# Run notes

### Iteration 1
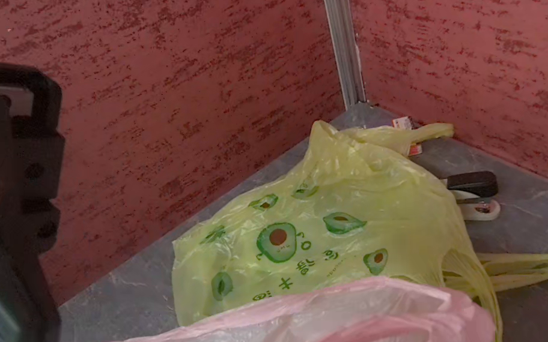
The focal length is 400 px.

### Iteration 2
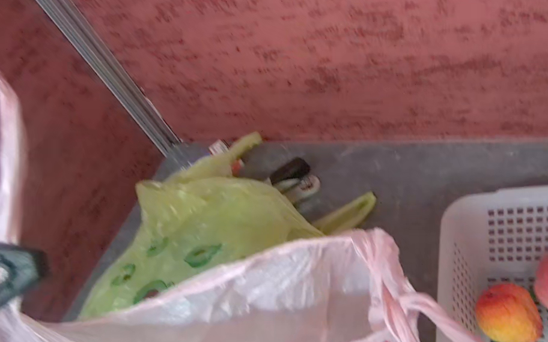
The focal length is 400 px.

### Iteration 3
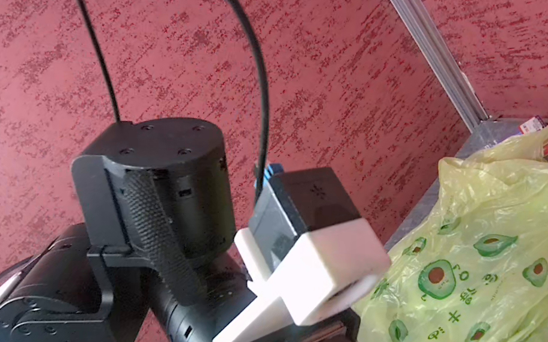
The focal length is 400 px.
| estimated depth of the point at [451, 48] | 782 millimetres |
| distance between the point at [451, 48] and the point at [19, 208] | 775 millimetres |
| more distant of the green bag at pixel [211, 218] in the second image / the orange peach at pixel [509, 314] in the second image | the green bag |
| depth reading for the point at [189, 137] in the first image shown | 744 millimetres |
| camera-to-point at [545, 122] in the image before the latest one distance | 562 millimetres |
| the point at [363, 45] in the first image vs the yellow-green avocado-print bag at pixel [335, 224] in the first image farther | the point at [363, 45] in the first image |
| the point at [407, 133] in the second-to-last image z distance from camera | 697 millimetres |
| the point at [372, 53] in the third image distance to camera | 777 millimetres |
